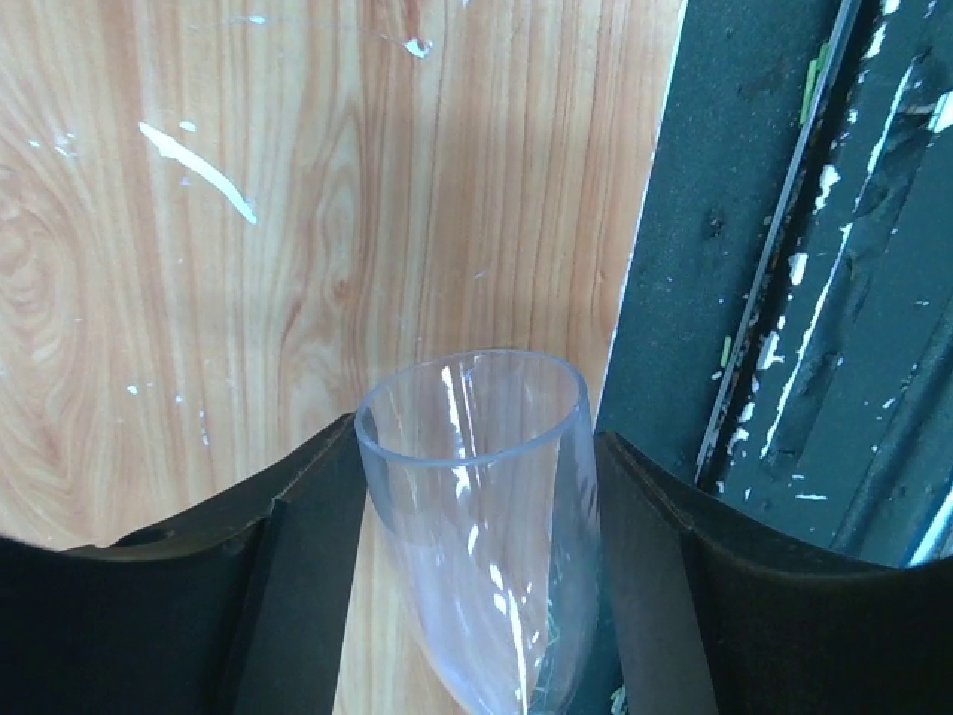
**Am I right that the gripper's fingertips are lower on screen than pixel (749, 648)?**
no

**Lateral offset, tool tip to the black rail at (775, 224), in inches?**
2.9 in to the right

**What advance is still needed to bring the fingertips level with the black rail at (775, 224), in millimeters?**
44 mm

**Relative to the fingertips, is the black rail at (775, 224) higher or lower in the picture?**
higher

